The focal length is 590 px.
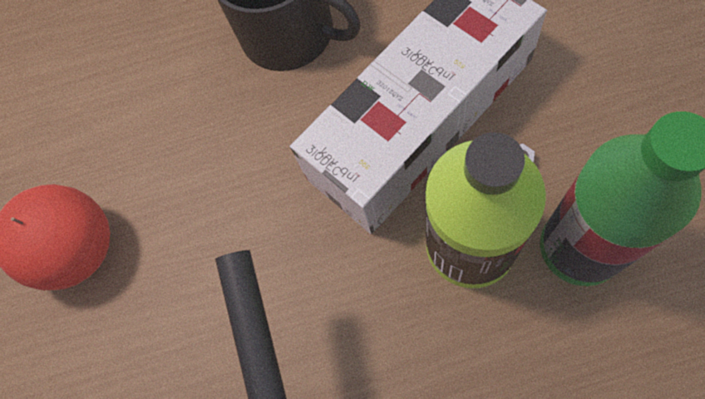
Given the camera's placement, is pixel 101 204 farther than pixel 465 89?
Yes

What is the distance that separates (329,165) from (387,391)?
0.170 meters

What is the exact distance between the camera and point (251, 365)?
33.7 centimetres

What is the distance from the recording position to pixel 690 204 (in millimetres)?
303

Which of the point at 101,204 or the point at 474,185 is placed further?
the point at 101,204

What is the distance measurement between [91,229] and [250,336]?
0.184m

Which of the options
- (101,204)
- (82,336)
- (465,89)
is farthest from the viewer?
(101,204)

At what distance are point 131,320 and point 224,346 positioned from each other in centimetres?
8.1

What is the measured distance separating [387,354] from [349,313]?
1.65 inches

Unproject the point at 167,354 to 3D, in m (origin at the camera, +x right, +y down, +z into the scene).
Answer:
(-0.144, 0.121, 0.459)

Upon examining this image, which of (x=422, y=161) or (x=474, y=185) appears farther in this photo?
(x=422, y=161)

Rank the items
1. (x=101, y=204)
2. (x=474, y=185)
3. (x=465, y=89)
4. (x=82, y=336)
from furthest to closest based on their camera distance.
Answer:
(x=101, y=204) → (x=82, y=336) → (x=465, y=89) → (x=474, y=185)

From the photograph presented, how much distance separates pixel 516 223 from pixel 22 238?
34.1cm

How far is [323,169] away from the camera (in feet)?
1.375

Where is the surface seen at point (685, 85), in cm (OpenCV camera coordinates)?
(27.2, -9.4, 48.2)

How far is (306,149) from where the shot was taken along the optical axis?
42.6cm

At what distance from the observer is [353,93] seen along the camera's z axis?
43.6 centimetres

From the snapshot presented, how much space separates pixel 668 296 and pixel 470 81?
0.213m

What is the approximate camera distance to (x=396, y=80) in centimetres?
43.6

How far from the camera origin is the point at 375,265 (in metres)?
0.463

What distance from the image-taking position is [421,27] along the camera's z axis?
0.448 metres

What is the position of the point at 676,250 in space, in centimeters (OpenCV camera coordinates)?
(24.2, 3.8, 44.0)

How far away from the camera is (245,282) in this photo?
0.346 m
